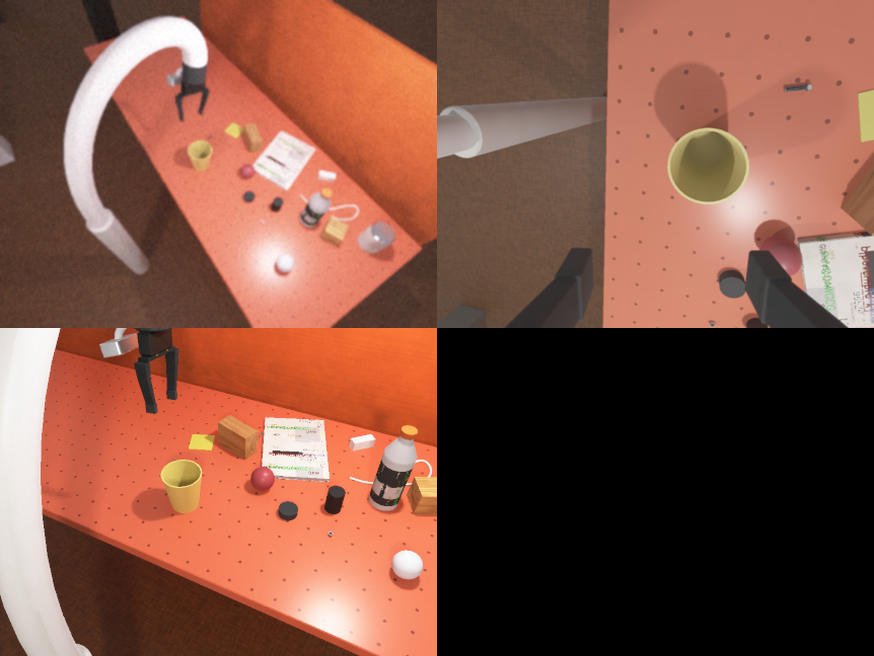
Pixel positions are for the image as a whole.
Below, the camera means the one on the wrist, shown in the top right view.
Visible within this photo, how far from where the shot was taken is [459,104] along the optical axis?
45.49 inches

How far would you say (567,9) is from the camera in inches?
36.69

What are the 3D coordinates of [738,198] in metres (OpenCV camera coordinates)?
(0.127, 0.053, 0.371)

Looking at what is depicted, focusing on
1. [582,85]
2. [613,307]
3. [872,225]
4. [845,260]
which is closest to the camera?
[872,225]

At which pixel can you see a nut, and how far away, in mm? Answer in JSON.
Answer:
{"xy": [712, 323], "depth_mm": 444}

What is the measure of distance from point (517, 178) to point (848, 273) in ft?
4.260

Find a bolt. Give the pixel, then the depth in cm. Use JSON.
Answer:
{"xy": [801, 87], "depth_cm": 30.6}

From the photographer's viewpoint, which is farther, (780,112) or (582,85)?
(582,85)

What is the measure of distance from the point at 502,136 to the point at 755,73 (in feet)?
1.471

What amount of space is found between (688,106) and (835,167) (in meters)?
0.217

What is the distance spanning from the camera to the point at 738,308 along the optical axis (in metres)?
0.429

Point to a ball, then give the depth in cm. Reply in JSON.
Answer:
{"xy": [785, 253], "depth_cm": 32.9}

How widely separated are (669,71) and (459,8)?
1207 mm

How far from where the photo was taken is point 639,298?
46.8cm

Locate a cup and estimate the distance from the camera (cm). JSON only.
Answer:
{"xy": [708, 166], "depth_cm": 36.2}

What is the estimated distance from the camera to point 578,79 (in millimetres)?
1003

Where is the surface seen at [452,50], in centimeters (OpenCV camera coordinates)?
(-90.9, -50.6, 108.2)

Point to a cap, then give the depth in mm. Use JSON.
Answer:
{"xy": [732, 284], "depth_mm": 397}

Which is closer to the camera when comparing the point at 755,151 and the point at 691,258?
the point at 755,151

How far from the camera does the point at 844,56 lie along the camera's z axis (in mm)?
293

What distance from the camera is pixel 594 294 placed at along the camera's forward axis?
1334mm

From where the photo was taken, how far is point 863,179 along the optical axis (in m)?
0.328
